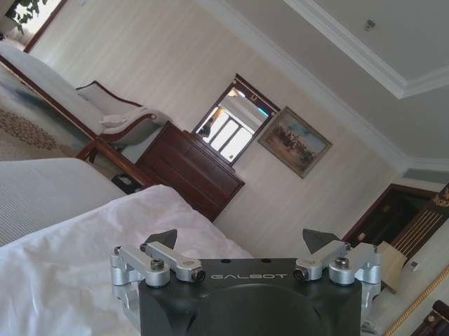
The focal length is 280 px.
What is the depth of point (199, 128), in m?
3.657
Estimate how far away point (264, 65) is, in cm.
363.6
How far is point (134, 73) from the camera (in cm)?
365.2
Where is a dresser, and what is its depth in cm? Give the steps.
Position in the image: (177, 161)
Endpoints: (153, 141), (229, 200)
Apparent span = sqrt((229 - 153)^2 + (200 - 141)^2) = 96 px
Real span: about 114.3 cm
Depth = focal length * real span / apparent span = 280 * 114.3 / 96 = 333.4 cm
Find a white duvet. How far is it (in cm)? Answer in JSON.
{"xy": [57, 292], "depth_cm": 52.0}
